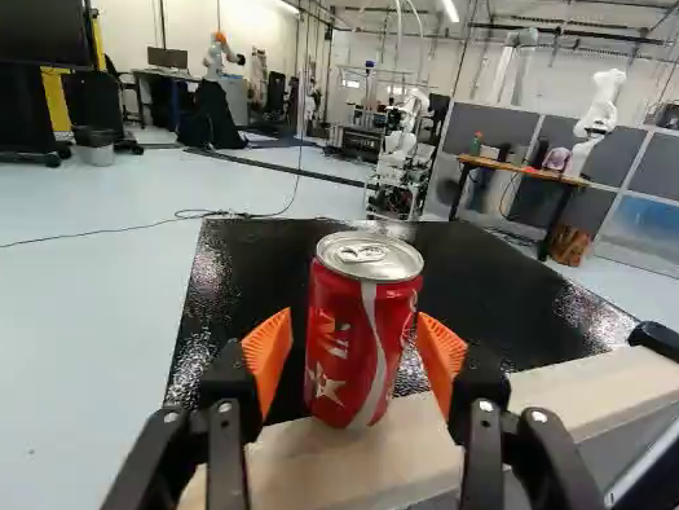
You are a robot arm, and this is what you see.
- What distance separates the fridge at pixel column 488, row 281 from the spot at pixel column 97, row 122 (cm)? Round it. Just the number.
= 468
- Say the depth of the fridge at pixel column 488, row 281. I need it in cm. Round it. Just the number.
= 38
- What's the distance from my viewpoint to the spot at pixel column 18, row 342 (cm)? Round it. Just the number.
= 119
- Now find how far the spot at pixel column 430, row 448 is from the spot at pixel column 18, row 342. I need it in cm. Round it. Just the number.
= 163
- I need to know: is the spot at pixel column 97, row 122 nearer the camera than the spot at pixel column 430, row 448 is? (yes/no)
= no
- What's the depth to the spot at pixel column 221, row 333 (cm)? Round it. Just the number.
= 25
- Identify the one closer to the camera: the spot at pixel column 269, row 486 or the spot at pixel column 154, row 328.
= spot at pixel column 269, row 486
